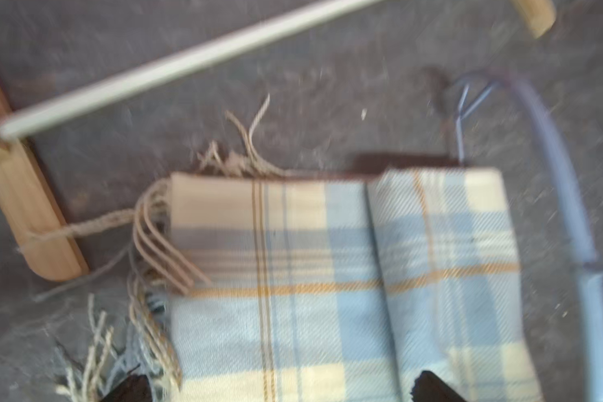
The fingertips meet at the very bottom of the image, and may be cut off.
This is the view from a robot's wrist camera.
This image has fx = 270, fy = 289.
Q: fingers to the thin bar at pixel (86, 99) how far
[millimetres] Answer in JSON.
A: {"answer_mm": 242}
